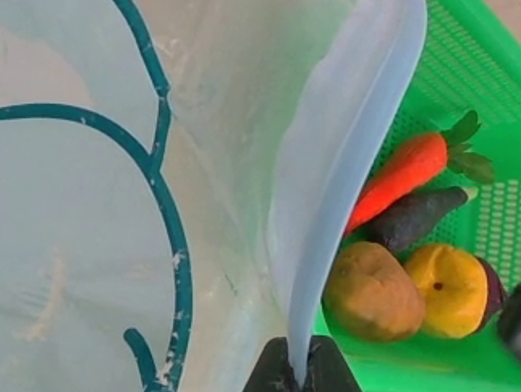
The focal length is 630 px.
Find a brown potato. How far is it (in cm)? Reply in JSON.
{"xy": [372, 300], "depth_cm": 39.1}
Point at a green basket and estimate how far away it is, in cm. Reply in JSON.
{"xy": [520, 225], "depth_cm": 59.2}
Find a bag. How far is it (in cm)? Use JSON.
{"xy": [93, 76], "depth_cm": 31.5}
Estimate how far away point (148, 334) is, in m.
0.333
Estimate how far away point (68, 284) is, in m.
0.301
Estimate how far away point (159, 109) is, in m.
0.344
